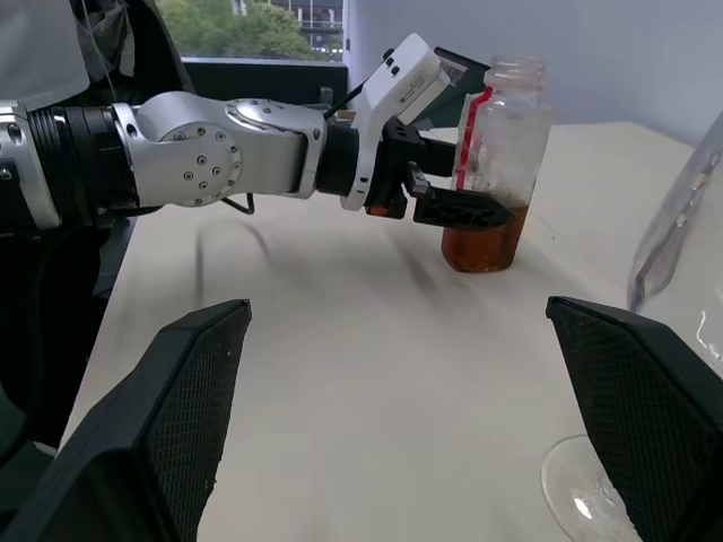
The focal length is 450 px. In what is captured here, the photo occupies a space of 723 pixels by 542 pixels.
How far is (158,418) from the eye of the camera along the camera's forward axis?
6.0cm

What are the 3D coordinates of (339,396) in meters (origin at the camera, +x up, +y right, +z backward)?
(-0.075, -0.011, -0.267)

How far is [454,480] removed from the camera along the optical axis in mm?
225

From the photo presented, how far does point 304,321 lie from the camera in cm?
32.0

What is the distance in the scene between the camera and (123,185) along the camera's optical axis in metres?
0.267

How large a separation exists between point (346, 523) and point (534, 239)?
32.0cm

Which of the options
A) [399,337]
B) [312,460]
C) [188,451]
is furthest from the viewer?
[399,337]

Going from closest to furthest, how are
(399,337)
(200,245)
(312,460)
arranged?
(312,460) → (399,337) → (200,245)

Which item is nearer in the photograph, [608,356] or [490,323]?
[608,356]

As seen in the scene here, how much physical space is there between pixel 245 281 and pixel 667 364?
1.059 feet

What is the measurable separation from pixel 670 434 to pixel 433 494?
177mm

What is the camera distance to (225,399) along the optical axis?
8.6 cm

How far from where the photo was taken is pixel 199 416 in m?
0.073

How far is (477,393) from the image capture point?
272mm

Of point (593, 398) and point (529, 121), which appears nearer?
point (593, 398)

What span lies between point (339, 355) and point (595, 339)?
0.221 meters

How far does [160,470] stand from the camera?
6.0cm

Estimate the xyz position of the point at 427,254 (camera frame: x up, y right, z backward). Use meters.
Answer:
(0.015, 0.064, -0.402)

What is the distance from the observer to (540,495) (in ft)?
0.722

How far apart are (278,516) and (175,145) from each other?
0.695 feet

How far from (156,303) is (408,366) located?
19.3 cm

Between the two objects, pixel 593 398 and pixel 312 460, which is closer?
pixel 593 398

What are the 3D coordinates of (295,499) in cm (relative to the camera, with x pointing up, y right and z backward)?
(-11.0, -3.0, -21.3)
